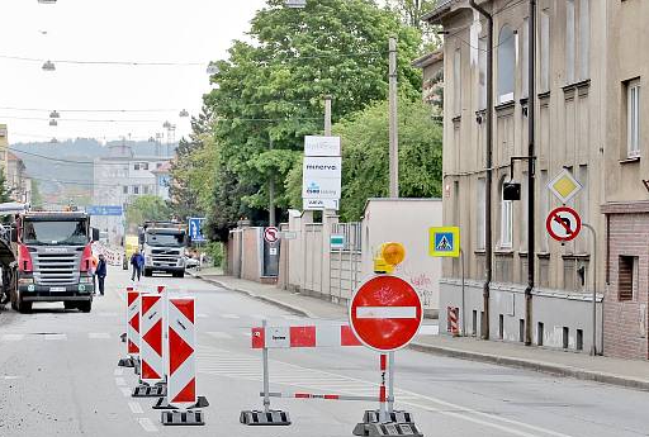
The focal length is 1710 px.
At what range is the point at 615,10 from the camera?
30.6 meters

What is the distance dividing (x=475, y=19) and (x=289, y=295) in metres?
31.8

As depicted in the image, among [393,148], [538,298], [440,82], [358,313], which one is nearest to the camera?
[358,313]

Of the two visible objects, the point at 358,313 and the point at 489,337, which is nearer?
the point at 358,313

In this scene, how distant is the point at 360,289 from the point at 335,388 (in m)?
7.05

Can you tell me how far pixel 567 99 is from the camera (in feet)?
110

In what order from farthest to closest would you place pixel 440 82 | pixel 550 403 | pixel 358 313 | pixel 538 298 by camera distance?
1. pixel 440 82
2. pixel 538 298
3. pixel 550 403
4. pixel 358 313

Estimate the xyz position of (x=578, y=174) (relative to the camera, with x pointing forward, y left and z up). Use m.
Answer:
(33.09, -4.87, 0.85)

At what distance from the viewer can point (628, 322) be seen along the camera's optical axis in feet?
97.7

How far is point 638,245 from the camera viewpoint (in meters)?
29.3

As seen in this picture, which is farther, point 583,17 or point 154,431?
point 583,17

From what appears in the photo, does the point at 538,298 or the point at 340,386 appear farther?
the point at 538,298

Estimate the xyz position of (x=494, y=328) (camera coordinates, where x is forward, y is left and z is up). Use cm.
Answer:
(3852, -382, -247)

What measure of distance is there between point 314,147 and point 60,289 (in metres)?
11.1

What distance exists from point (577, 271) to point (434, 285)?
62.3 feet

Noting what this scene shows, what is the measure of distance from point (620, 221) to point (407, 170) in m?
38.0

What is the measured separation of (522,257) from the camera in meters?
36.6

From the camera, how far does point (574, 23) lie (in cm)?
3328

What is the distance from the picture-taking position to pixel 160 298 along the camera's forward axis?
60.5 feet

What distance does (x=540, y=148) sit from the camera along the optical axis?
35210 mm

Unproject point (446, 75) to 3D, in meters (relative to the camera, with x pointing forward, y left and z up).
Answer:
(42.88, -3.04, 3.57)

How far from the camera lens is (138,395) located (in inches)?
778

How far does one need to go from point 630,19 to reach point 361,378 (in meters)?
9.28
